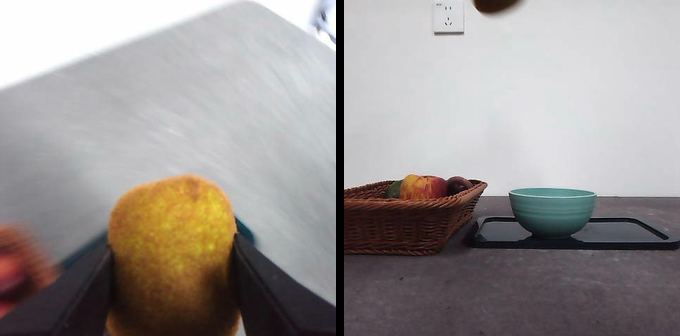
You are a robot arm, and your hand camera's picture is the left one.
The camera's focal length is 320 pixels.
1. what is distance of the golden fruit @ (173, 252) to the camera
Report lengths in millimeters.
approx. 96 mm
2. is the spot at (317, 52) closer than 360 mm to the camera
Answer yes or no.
no
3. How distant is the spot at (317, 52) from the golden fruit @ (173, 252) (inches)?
approx. 34.6 in
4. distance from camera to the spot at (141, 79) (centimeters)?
approx. 67.1 cm
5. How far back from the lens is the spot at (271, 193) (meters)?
approx. 0.541 m
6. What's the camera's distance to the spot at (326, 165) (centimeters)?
approx. 59.4 cm
